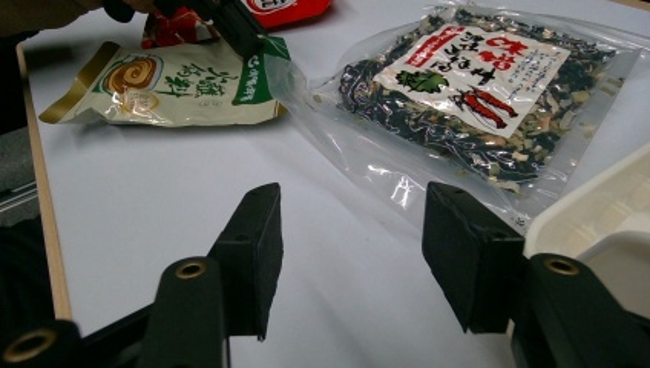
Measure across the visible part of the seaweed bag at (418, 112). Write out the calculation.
True size ≈ 20.7 cm
Endpoints: (281, 100), (597, 128)
Apparent size = √((597 − 281)² + (128 − 100)²) = 317 px
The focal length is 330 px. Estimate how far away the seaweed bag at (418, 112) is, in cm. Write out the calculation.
Distance from the camera = focal length × true size / apparent size = 330 × 20.7 / 317 = 21.5 cm
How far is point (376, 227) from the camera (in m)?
0.18
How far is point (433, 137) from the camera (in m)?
0.20
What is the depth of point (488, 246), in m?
0.07
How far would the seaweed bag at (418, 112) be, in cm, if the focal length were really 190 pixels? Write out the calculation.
Distance from the camera = focal length × true size / apparent size = 190 × 20.7 / 317 = 12.4 cm
